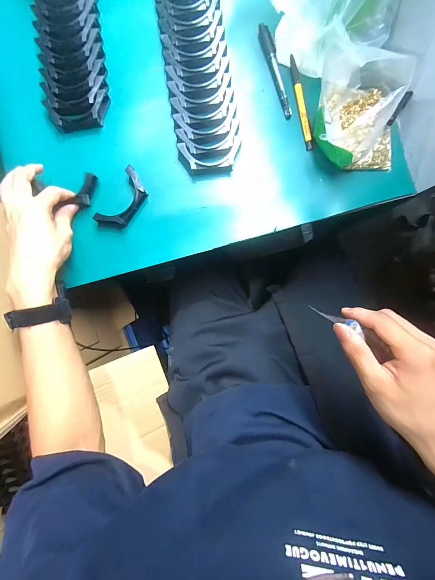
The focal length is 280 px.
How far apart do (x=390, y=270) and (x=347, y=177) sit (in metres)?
0.680

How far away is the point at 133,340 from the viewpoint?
0.749 meters

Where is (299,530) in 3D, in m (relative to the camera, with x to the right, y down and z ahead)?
(0.073, 0.215, 0.250)

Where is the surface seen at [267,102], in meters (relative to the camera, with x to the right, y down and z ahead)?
(0.074, -0.281, 0.419)

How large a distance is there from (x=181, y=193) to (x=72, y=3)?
31.2cm

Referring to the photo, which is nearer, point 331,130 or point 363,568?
point 363,568

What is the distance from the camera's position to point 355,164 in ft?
1.316

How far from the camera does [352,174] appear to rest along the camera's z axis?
411mm

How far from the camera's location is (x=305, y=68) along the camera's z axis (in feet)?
1.291

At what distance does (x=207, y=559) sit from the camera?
0.225m

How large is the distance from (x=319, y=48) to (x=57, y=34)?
372mm

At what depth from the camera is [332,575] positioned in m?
0.216

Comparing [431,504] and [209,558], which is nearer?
[209,558]

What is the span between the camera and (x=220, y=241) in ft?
1.375

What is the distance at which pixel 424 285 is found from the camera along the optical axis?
0.909 meters

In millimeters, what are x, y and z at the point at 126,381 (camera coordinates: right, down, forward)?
(-166, 167, 508)

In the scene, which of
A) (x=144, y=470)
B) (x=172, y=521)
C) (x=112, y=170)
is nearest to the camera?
(x=172, y=521)

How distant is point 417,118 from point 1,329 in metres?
0.624

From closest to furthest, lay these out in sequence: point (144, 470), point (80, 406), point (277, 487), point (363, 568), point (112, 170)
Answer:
1. point (363, 568)
2. point (277, 487)
3. point (80, 406)
4. point (112, 170)
5. point (144, 470)

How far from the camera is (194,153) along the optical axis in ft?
1.299

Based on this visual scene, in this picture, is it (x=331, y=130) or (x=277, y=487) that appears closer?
(x=277, y=487)

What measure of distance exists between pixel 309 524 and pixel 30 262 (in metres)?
0.403

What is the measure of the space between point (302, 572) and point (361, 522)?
77 mm
